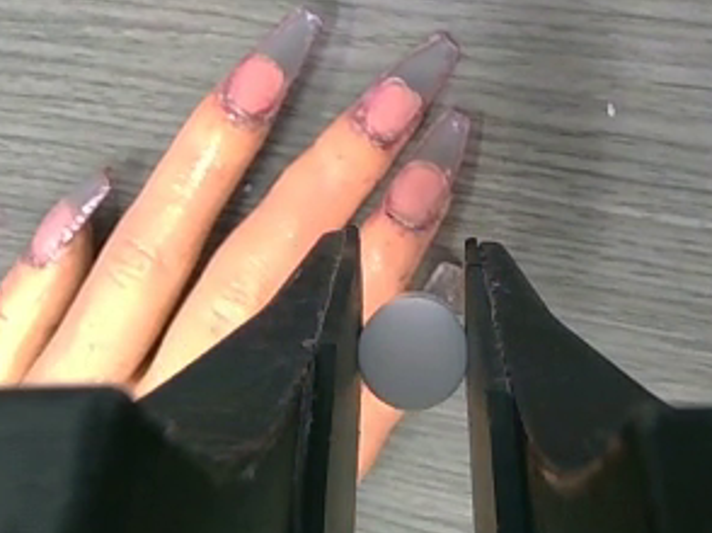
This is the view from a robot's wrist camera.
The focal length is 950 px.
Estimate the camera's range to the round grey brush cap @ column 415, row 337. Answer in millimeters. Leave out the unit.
116

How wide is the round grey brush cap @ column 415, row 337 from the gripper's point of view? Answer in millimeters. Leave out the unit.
14

